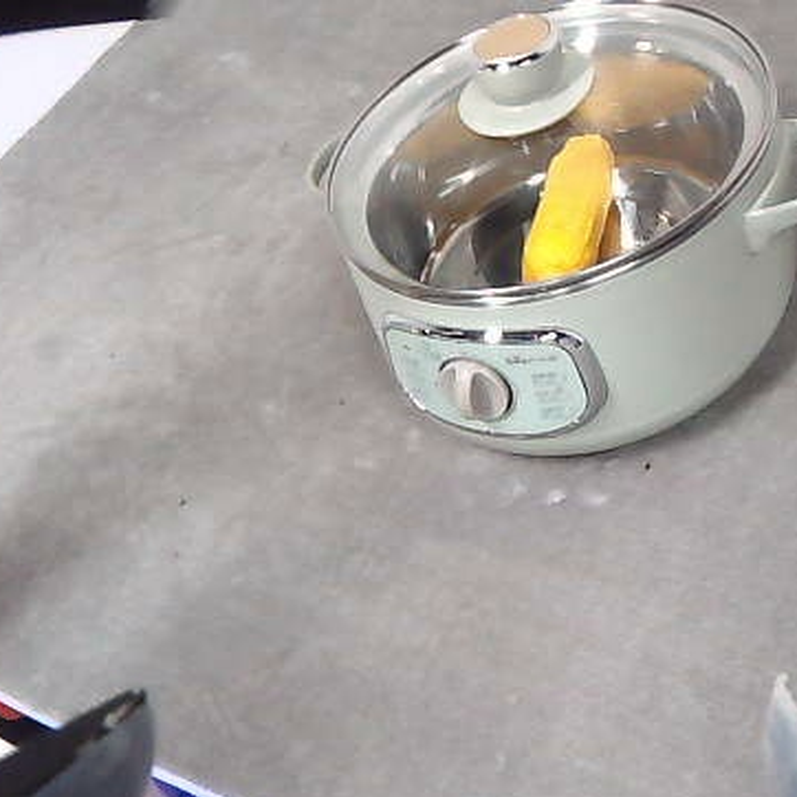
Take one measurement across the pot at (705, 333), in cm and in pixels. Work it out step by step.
True size ≈ 23.7 cm
Edge pixels: (373, 329), (796, 117)
Size in pixels = √((796 − 373)² + (329 − 117)²) = 473 px
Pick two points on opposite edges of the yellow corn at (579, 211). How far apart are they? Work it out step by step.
True size ≈ 3.6 cm
Edge pixels: (539, 203), (608, 218)
Size in pixels = √((608 − 539)² + (218 − 203)²) = 71 px
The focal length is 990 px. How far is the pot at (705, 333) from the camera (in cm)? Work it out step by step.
Depth = focal length × true size ÷ size in pixels = 990 × 23.7 ÷ 473 = 49.6 cm
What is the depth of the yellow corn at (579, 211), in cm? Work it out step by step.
Depth = focal length × true size ÷ size in pixels = 990 × 3.6 ÷ 71 = 50.2 cm
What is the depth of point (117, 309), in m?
0.774
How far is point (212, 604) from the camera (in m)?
0.584
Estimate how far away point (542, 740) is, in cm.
47.8
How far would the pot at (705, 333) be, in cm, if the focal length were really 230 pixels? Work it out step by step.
Depth = focal length × true size ÷ size in pixels = 230 × 23.7 ÷ 473 = 11.5 cm
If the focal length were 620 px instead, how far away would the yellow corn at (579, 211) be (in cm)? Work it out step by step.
Depth = focal length × true size ÷ size in pixels = 620 × 3.6 ÷ 71 = 31.4 cm
